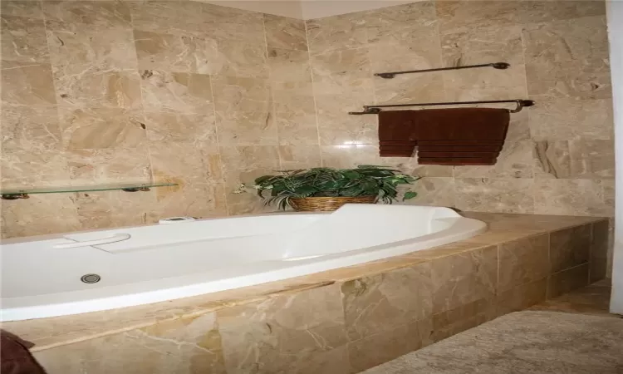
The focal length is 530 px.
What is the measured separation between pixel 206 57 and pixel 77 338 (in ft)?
6.18

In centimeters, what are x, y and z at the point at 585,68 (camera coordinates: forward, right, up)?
(224, 116, 50)

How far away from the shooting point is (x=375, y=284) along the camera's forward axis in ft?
4.71

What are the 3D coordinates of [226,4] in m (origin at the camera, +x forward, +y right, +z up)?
(2.79, -0.45, 0.96)

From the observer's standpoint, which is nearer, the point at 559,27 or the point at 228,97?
the point at 559,27

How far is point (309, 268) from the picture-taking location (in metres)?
1.45

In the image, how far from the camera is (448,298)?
5.22ft

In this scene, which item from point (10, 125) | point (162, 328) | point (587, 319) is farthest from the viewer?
point (10, 125)

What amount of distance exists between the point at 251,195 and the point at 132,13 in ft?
3.51

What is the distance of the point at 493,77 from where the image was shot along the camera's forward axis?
2.51 m

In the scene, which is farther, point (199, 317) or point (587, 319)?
point (587, 319)

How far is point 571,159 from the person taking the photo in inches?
91.9

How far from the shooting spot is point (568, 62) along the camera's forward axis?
2.29 m

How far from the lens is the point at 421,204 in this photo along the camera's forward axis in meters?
2.78

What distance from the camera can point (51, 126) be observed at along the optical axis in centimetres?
222

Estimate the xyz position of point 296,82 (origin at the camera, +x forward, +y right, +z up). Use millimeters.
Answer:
(3043, -88, 598)

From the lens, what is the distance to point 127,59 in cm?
243

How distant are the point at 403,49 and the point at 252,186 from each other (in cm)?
107

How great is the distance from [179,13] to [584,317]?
2192mm

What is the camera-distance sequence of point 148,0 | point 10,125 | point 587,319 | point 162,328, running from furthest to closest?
point 148,0, point 10,125, point 587,319, point 162,328

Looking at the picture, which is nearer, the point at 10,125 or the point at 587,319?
the point at 587,319

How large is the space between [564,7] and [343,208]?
129cm

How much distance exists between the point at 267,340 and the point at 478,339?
67 centimetres
